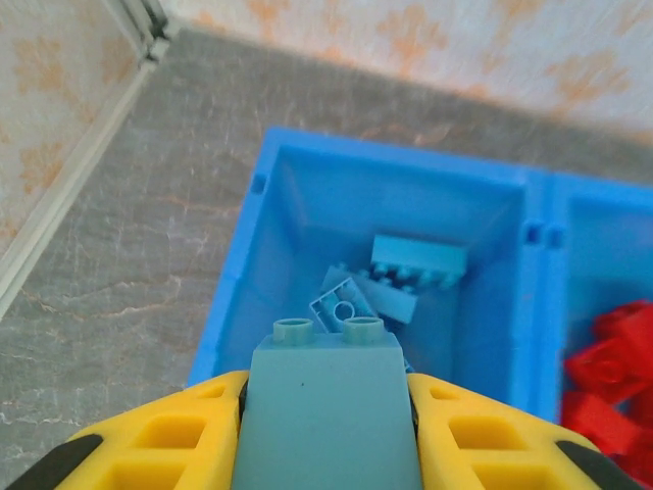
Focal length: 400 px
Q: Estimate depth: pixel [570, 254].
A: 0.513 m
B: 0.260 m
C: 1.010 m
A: B: 0.260 m
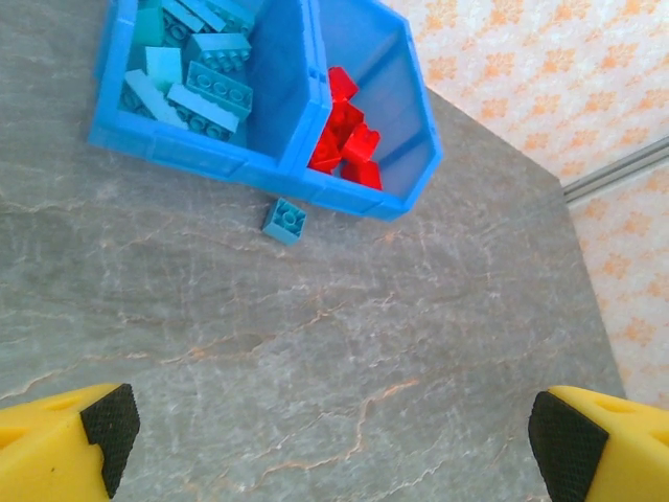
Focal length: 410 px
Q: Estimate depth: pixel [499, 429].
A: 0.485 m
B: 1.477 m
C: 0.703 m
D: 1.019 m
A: A: 0.485 m
